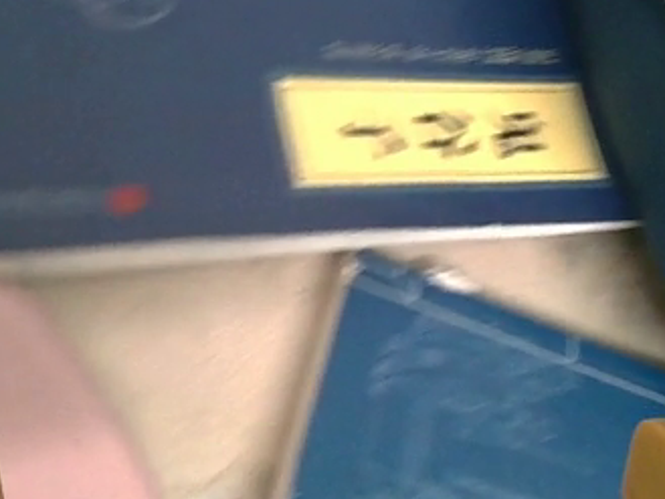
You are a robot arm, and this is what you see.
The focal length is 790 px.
Horizontal position check: is the dark blue notebook at (247, 39) right or left of the pink case at (21, 407) in the image?
Answer:
Right
Image question: is the dark blue notebook at (247, 39) up or down from the pink case at (21, 407)?
Answer:
Up
